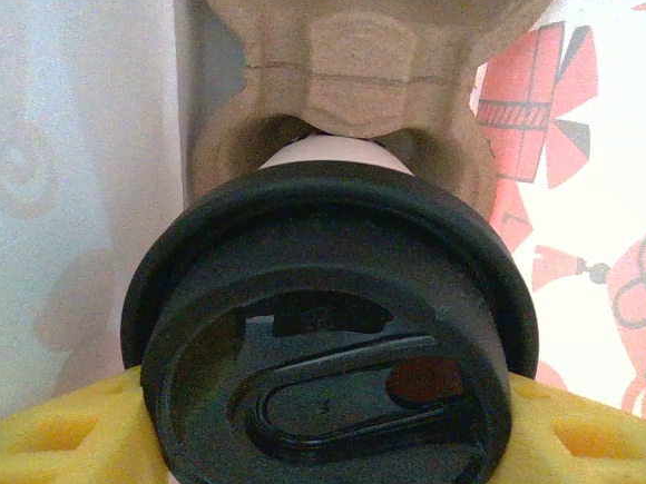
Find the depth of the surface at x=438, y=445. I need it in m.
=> 0.078 m
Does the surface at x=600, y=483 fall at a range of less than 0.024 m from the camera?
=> No
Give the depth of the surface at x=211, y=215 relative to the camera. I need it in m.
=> 0.075 m
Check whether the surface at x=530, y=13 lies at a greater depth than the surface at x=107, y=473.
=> Yes
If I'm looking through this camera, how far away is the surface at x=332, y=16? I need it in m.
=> 0.109 m
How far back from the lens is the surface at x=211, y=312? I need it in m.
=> 0.067 m
